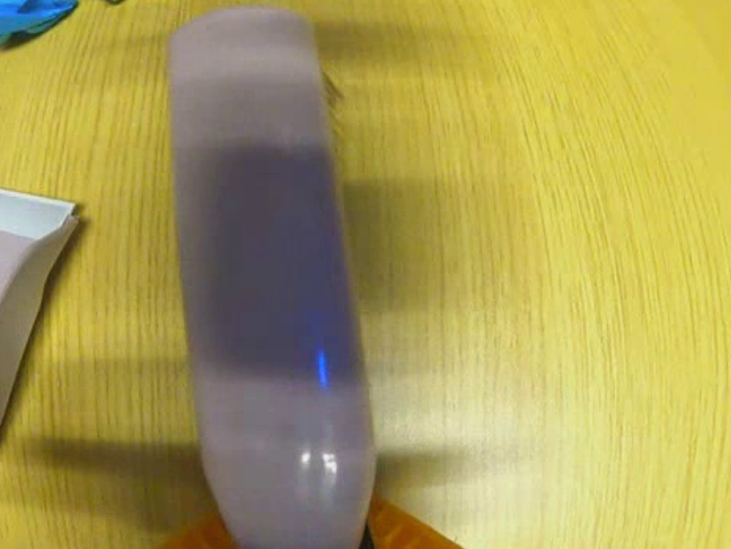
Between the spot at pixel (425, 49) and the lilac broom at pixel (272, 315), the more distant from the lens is the spot at pixel (425, 49).
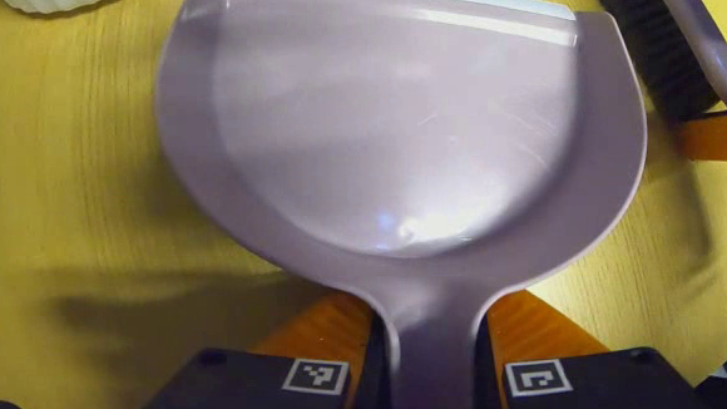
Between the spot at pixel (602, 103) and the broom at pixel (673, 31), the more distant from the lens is the broom at pixel (673, 31).
